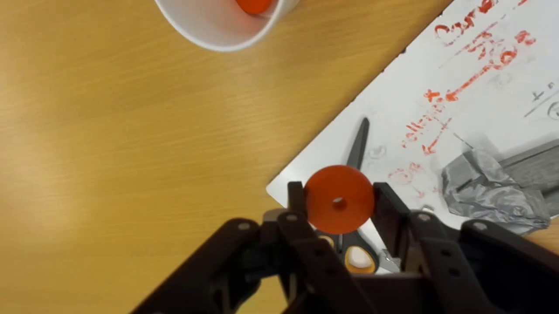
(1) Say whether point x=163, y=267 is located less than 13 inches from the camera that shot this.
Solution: no
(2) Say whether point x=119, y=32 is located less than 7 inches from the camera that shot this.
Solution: no
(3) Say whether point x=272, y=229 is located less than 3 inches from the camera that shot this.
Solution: no
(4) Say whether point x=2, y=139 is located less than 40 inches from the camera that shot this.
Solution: yes
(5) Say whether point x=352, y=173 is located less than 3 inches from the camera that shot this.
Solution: no
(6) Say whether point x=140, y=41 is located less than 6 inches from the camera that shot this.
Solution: no
